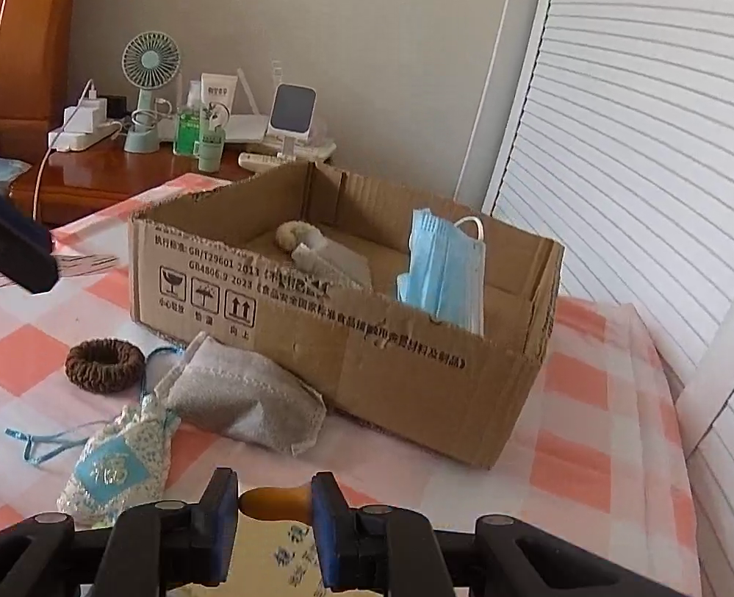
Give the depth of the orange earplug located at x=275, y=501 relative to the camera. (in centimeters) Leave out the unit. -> 13.0
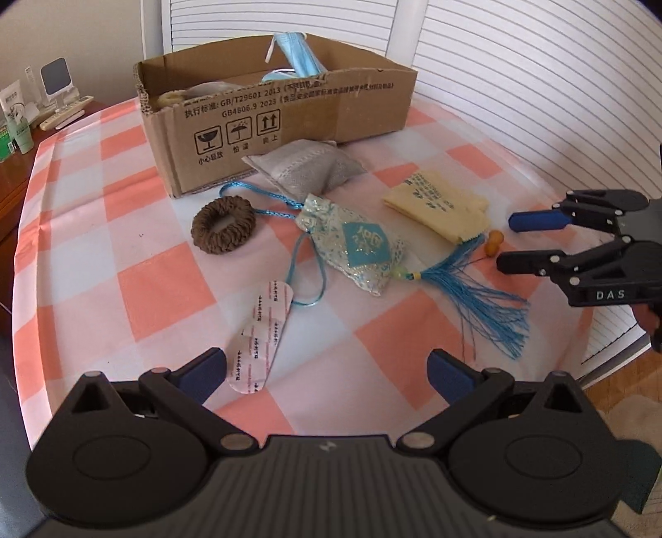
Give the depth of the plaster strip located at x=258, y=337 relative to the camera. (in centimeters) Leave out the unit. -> 16.2
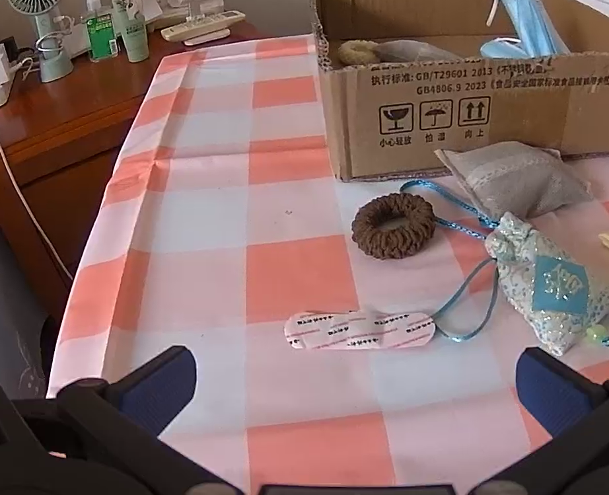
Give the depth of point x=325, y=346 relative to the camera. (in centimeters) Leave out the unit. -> 22.1
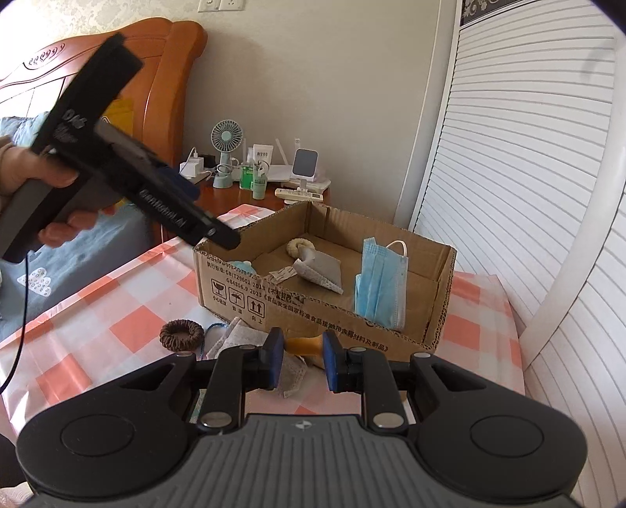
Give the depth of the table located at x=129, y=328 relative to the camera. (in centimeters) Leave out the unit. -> 28.4
